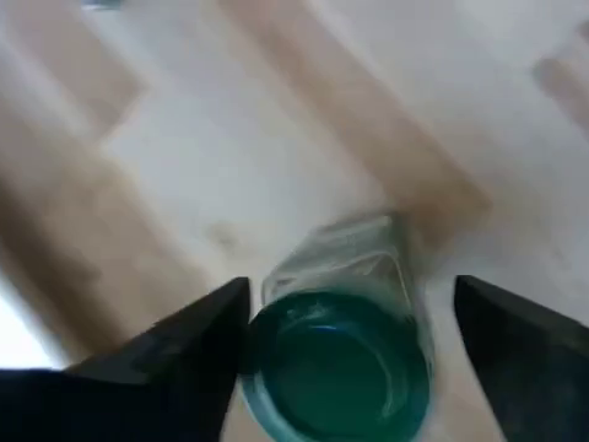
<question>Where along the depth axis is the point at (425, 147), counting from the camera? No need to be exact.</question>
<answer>Approximately 18 cm</answer>
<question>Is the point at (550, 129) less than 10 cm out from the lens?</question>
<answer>No</answer>
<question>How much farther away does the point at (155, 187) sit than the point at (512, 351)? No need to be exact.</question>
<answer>Approximately 15 cm</answer>
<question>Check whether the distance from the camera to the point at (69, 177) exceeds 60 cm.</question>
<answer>No</answer>
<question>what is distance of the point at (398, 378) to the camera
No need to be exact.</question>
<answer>Approximately 8 cm</answer>
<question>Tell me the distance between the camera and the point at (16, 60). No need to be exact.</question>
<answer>Approximately 24 cm</answer>
